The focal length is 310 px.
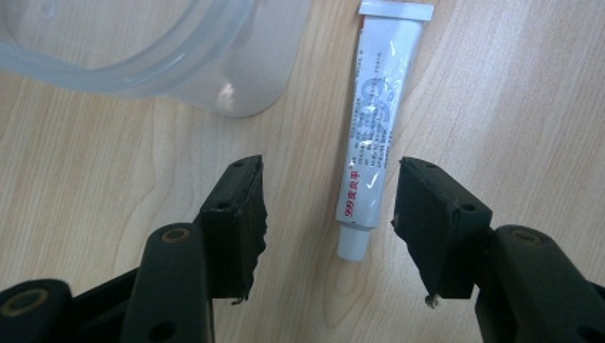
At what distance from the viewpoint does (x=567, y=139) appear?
0.510ft

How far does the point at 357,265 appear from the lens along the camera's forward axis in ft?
0.57

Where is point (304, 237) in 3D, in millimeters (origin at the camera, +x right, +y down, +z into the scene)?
(2, 38, 175)

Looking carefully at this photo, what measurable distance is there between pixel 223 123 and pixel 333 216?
8.2 centimetres

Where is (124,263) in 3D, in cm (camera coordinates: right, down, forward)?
(-10.9, 5.7, 19.0)

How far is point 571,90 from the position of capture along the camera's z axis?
0.15m

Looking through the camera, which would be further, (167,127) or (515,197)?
(167,127)

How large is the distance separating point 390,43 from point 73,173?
0.20 meters

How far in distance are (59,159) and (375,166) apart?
0.19 m

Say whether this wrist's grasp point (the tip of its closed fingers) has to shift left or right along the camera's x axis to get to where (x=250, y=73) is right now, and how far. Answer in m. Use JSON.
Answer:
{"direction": "left", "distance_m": 0.039}

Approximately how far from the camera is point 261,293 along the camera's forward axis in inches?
7.10

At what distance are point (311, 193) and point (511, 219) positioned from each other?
4.17 inches

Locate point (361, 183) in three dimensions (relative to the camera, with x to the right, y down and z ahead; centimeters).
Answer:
(3.0, 0.6, 15.1)

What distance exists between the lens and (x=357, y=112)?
15.5 centimetres

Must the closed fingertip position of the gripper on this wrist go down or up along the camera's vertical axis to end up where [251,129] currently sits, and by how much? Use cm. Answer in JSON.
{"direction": "up", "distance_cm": 3.0}

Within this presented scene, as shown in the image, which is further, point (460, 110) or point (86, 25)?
point (86, 25)

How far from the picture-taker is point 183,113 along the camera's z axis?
0.18m

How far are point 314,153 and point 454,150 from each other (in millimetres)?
74

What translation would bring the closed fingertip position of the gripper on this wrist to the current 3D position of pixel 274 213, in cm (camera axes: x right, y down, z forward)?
(-2.6, 1.8, 6.4)

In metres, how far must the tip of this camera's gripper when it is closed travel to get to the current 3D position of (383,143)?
0.05

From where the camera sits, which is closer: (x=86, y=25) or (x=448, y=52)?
(x=448, y=52)

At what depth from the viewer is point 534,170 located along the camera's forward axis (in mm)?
158

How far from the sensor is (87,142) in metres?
0.19

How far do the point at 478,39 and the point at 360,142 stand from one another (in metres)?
0.08

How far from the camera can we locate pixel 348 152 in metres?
0.15
